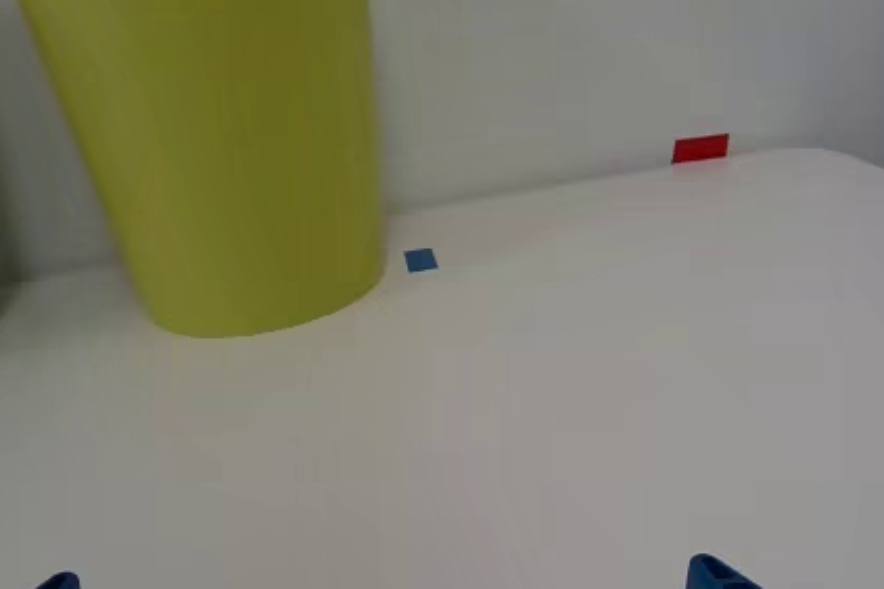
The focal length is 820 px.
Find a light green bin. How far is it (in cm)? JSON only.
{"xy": [224, 88], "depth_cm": 40.2}
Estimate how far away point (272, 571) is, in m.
0.292
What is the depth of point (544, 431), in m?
0.345
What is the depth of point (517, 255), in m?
0.522
